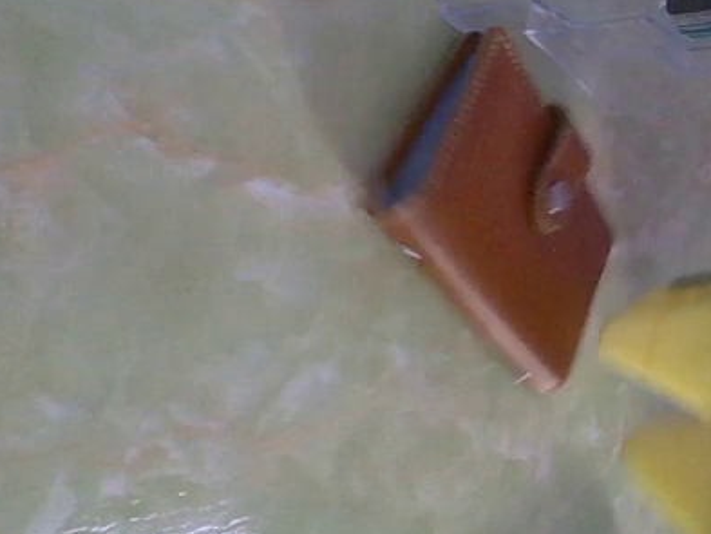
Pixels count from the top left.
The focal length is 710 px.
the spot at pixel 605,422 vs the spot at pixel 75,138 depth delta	15 cm.
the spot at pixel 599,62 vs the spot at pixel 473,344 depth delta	4 cm.
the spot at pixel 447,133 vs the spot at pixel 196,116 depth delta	3 cm.
